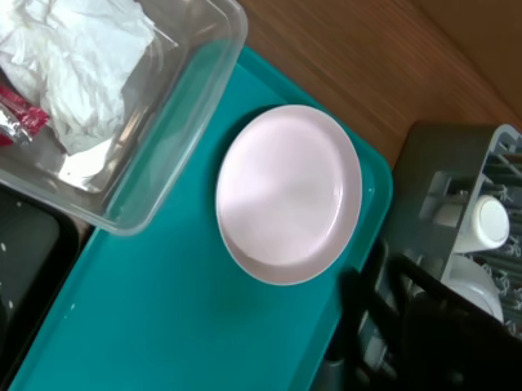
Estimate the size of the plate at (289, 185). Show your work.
Physical size: about 18.8 cm
Edges: (289, 106), (289, 284)
Size in the image = 284 - 106 = 178 px
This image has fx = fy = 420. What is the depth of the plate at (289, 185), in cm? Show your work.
Distance = focal length * physical size / size in the image = 420 * 18.8 / 178 = 44.4 cm
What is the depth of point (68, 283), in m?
0.35
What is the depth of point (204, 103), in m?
0.30
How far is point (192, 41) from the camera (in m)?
0.37
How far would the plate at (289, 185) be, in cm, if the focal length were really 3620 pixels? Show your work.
Distance = focal length * physical size / size in the image = 3620 * 18.8 / 178 = 382.3 cm
